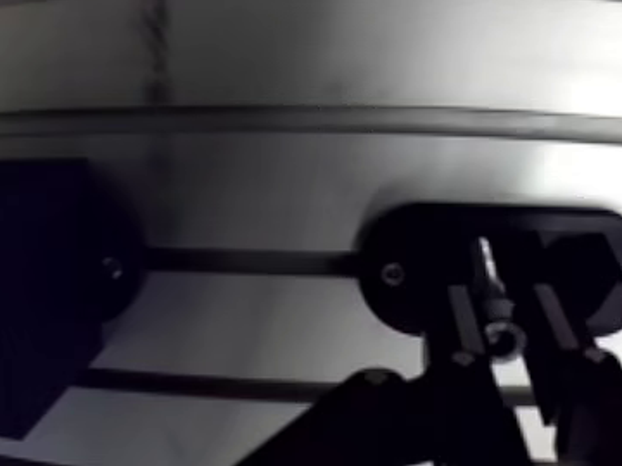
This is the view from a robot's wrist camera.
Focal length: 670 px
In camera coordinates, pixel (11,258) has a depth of 0.179m.
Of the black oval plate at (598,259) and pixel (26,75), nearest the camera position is the black oval plate at (598,259).
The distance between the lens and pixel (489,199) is 0.217m.
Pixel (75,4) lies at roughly 0.216m from the camera.
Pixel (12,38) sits 0.221m from the camera.
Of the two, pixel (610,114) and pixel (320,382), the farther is pixel (320,382).
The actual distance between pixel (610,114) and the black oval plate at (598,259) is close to 0.051m.
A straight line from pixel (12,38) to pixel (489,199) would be 0.182m long.
